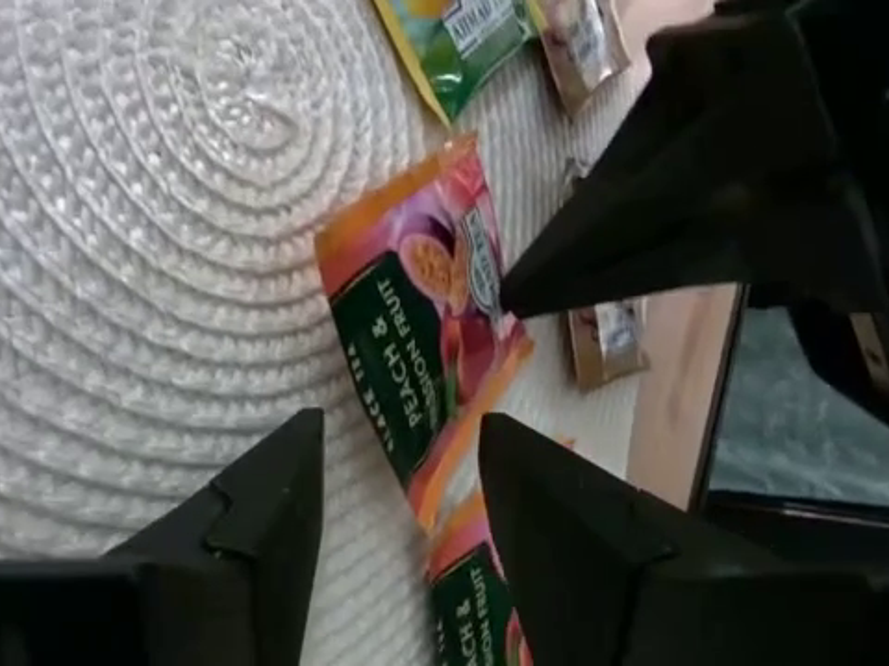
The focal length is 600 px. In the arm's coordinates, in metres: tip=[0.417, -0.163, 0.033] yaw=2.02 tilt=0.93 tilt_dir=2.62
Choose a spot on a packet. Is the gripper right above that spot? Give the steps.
Packet: at (439, 271)
Going straight down, the gripper lands at: (320, 439)
Error right in the picture ≈ 0.026 m
Error up in the picture ≈ 0.038 m
Picture right, in the arm's axes = (cos(yaw), sin(yaw)) = (cos(2.02), sin(2.02)) = (-0.434, 0.901)
Picture up, in the arm's axes = (-sin(yaw), cos(yaw)) = (-0.901, -0.434)
Move = error right × picture right + error up × picture up = 0.026 × (-0.434, 0.901) + 0.038 × (-0.901, -0.434) = (-0.046, 0.007) m
Goal = tip + move = (0.417, -0.163) + (-0.046, 0.007) = (0.371, -0.156) m
Distance to move = √((-0.046)² + 0.007²) = 0.047 m
Lined up (within 0.02 m)? 0.047 ≥ 0.02, so no
